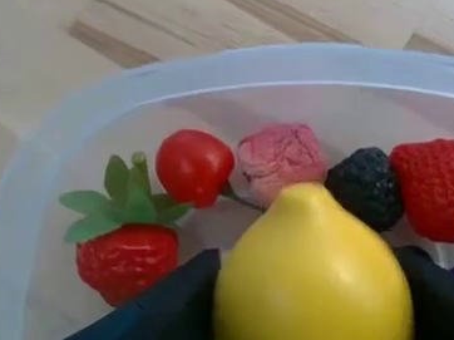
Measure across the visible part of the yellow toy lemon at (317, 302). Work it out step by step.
Real size ≈ 3.9 cm
Opposite edges: (216, 302), (410, 302)
Size in the image = 410 - 216 = 194 px
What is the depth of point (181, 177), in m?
0.125
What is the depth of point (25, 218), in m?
0.156
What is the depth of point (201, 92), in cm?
15.6
